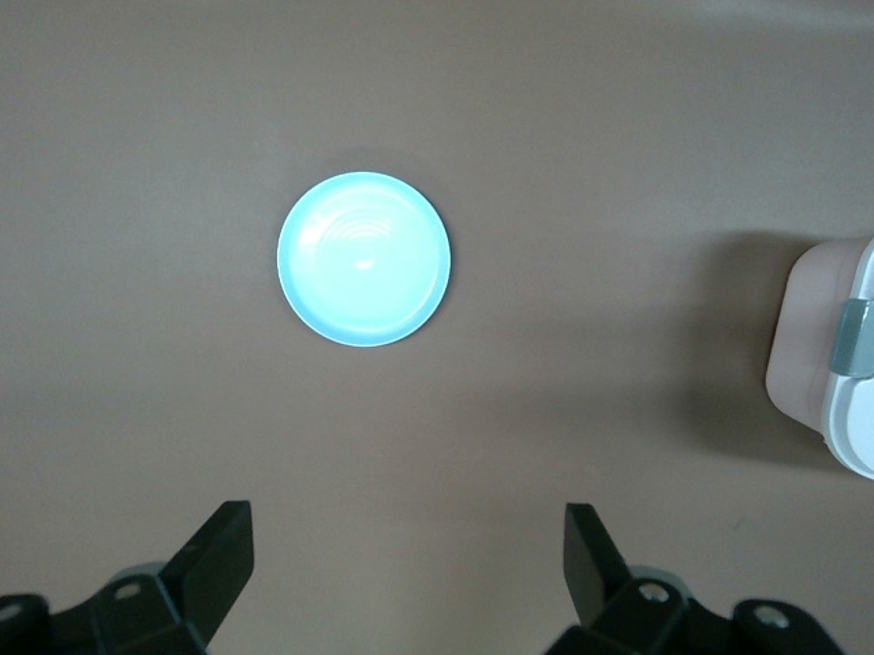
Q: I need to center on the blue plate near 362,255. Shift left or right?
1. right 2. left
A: 2.
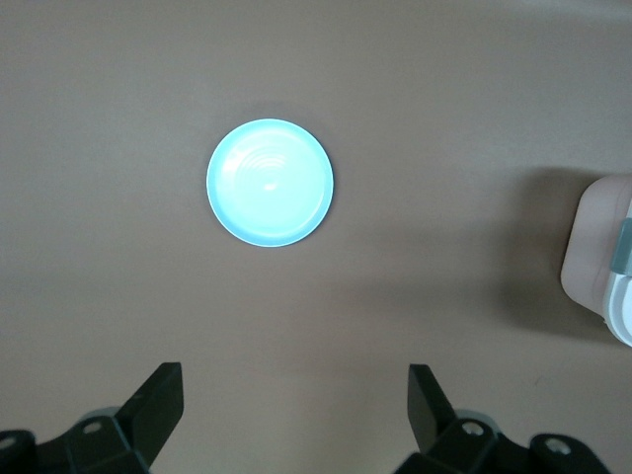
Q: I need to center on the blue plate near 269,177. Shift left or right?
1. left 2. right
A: 1.
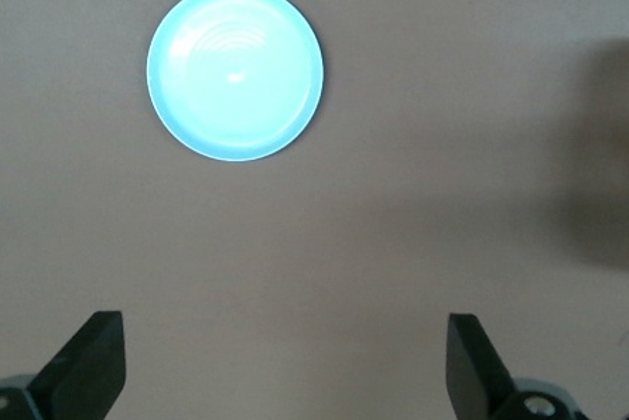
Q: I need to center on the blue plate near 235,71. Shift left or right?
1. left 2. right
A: 1.
